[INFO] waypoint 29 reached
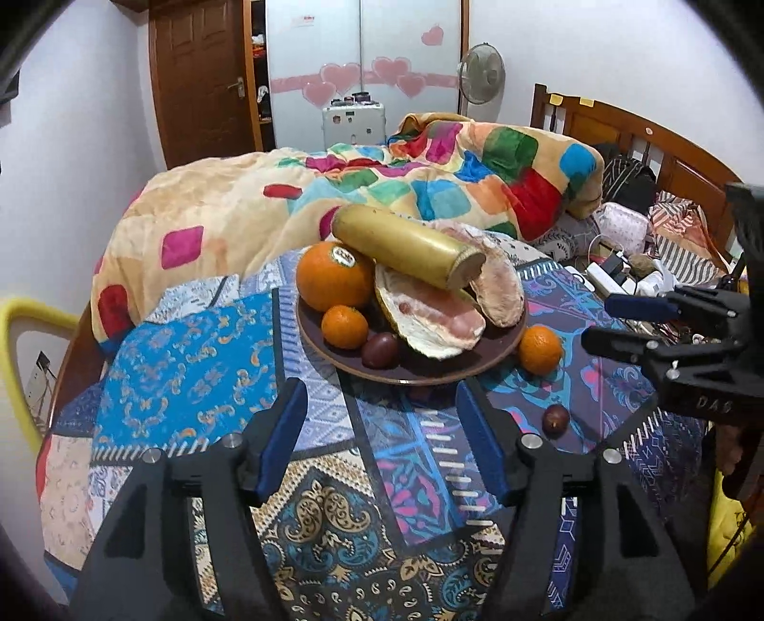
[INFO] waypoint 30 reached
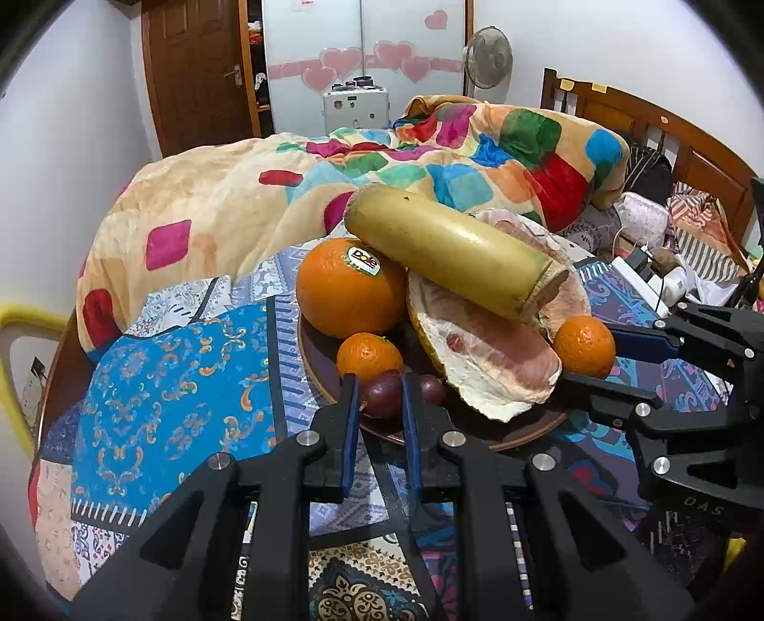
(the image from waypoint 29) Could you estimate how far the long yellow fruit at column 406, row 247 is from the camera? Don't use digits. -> Seven inches
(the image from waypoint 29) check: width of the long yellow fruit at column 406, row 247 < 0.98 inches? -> No
